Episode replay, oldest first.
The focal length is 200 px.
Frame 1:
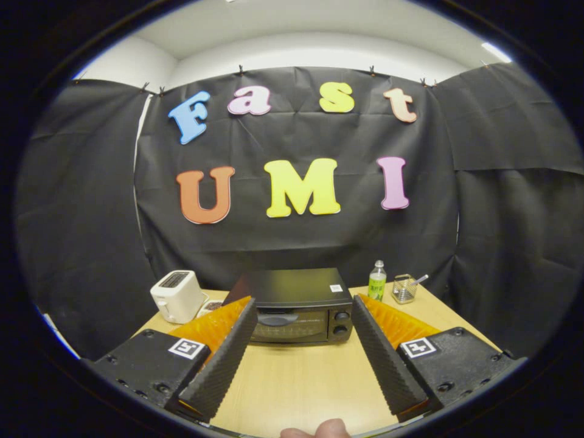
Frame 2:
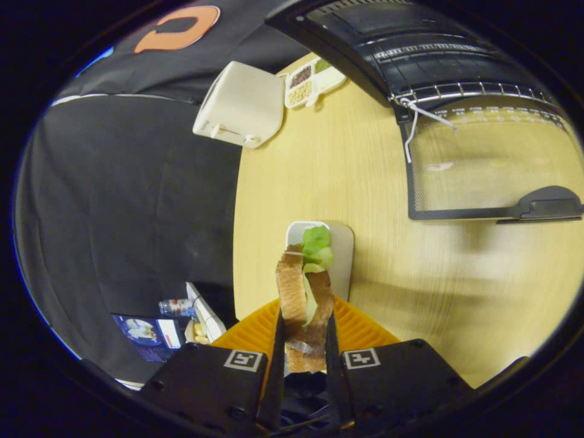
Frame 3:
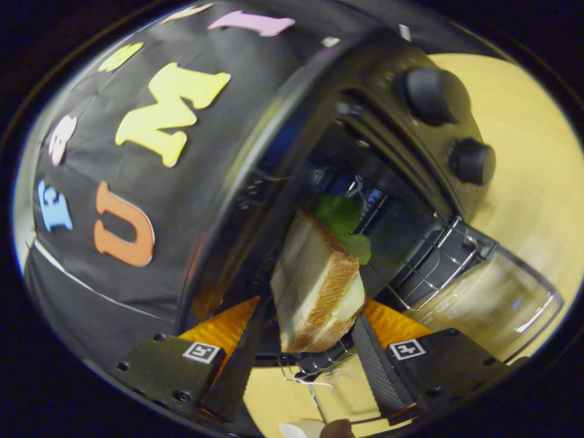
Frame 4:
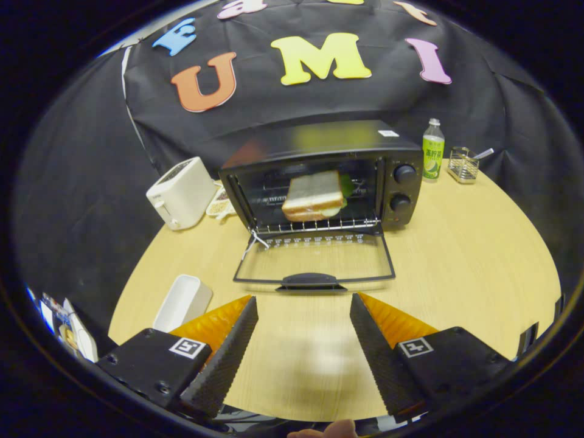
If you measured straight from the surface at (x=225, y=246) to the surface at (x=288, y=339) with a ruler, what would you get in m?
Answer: 0.281 m
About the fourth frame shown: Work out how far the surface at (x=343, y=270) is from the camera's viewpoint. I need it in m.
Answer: About 0.313 m.
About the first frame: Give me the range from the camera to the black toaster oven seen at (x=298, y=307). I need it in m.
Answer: It's 0.416 m away.
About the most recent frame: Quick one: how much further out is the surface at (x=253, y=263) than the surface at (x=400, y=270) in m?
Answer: By about 0.091 m.
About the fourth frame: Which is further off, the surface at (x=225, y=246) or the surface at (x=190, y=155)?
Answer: The surface at (x=190, y=155) lies farther out.
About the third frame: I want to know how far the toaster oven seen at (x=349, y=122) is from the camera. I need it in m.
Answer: Close to 0.073 m.
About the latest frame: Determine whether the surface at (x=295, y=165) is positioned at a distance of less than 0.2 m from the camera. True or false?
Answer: false
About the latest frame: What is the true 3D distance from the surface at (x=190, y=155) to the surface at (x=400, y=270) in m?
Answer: About 0.894 m apart.
